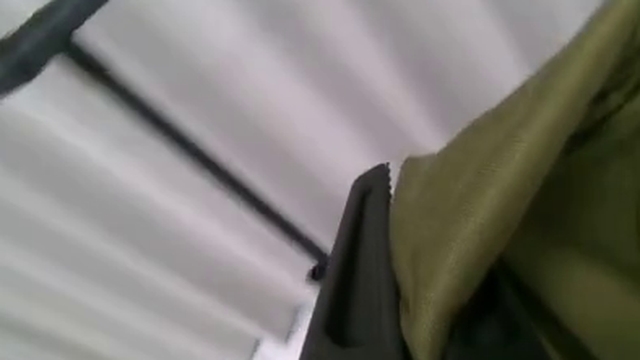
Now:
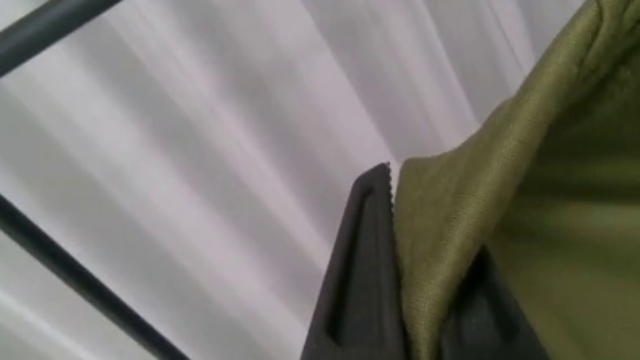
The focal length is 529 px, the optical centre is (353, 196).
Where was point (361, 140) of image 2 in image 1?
[466, 12]
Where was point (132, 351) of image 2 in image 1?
[251, 227]
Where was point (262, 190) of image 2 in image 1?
[364, 71]
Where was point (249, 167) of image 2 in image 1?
[350, 49]
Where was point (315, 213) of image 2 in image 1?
[419, 93]
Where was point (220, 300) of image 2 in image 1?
[327, 181]
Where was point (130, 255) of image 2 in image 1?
[243, 141]
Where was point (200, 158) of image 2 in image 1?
[302, 41]
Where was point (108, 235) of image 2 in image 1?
[221, 123]
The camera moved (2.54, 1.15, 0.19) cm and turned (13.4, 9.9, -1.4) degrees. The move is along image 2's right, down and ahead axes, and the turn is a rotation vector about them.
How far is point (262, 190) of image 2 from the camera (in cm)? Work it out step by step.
Match in image 1: (364, 71)
Lens distortion: small
Without the rotation = (364, 71) rotated by (-13.4, -9.9, 1.4) degrees = (274, 196)
Shift in x = 274 − 262 = 12 px
Pixels from centre = 274 − 353 = -79 px
Depth = (focal length × move right − pixels from centre × move ahead) / shift = (529 × 2.54 − (-79) × 0.19) / 12 = (1343.66 − (-15.01)) / 12 = 1358.67 / 12 = 113.2 cm
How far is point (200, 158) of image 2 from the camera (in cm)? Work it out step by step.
Match in image 1: (302, 41)
Lens distortion: small
Without the rotation = (302, 41) rotated by (-13.4, -9.9, 1.4) degrees = (213, 164)
Shift in x = 213 − 200 = 13 px
Pixels from centre = 213 − 353 = -140 px
Depth = (focal length × move right − pixels from centre × move ahead) / shift = (529 × 2.54 − (-140) × 0.19) / 13 = (1343.66 − (-26.6)) / 13 = 1370.26 / 13 = 105.4 cm
